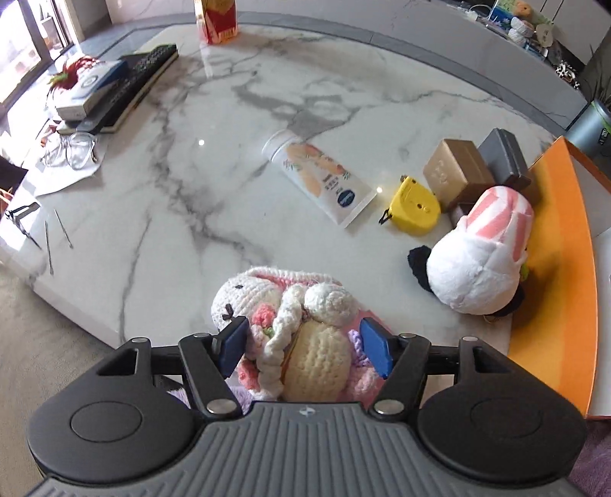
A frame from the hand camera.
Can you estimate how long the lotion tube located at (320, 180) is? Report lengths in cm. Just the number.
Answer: 11.6
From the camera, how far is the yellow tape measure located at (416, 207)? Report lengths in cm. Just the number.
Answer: 25.8
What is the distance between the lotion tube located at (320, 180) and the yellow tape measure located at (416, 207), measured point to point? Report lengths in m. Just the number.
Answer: 0.095
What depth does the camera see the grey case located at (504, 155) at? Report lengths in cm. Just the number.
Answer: 23.6
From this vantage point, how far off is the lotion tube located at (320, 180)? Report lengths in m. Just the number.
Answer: 0.262
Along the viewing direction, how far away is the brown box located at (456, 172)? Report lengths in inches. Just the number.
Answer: 9.5
